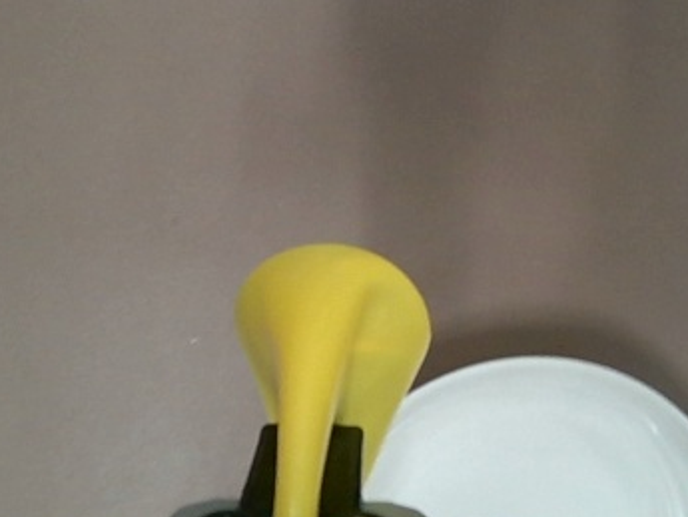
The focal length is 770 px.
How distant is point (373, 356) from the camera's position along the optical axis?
156mm

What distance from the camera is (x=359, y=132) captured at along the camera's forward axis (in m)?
0.333

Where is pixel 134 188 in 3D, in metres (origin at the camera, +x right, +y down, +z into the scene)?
(-0.090, -0.030, 0.332)

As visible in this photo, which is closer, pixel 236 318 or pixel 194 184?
pixel 236 318

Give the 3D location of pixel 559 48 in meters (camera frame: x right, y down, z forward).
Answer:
(0.095, -0.093, 0.332)

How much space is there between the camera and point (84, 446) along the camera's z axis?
0.346 meters

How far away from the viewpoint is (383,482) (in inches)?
13.57

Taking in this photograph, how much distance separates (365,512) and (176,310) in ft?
0.746

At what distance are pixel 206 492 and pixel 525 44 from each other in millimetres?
242

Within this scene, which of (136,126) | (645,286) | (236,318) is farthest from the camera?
(645,286)

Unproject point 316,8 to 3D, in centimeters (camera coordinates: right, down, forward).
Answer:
(-1.2, -10.7, 32.5)

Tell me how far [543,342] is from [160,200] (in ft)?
0.595

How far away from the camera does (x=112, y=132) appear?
1.075 ft

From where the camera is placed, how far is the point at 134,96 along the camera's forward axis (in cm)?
32.6

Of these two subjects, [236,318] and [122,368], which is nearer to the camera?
[236,318]

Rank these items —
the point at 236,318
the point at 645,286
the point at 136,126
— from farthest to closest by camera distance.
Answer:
the point at 645,286 → the point at 136,126 → the point at 236,318

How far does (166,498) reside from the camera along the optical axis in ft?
1.152

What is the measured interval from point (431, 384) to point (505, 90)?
0.131 metres

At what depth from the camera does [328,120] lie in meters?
0.332

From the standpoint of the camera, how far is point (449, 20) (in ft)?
1.076

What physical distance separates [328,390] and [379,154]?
0.206 meters

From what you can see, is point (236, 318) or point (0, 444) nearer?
point (236, 318)

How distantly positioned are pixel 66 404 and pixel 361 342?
22.8cm
